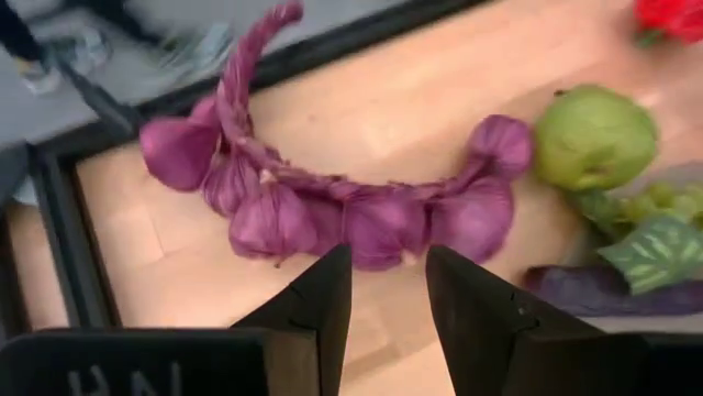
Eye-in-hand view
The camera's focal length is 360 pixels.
How far do you reckon point [193, 307] is from point [260, 155]? Answer in cm. Approx. 12.3 cm
Hey, which is nearer the camera, point [411, 369] or point [9, 124]? Point [411, 369]
If you measured from the camera, would point [203, 81] or point [380, 359] be closer? Point [380, 359]
How far away does point [346, 294] sit from the point where this was shot? Answer in cm. Approx. 9.7 cm
please estimate depth for point [260, 155]
Answer in cm. Approx. 23.0 cm
Calculate the distance from point [380, 359] to point [346, 294]. Answer in cm. Approx. 17.6 cm
What depth does the camera see point [193, 307] at? Answer in cm. Approx. 25.6 cm
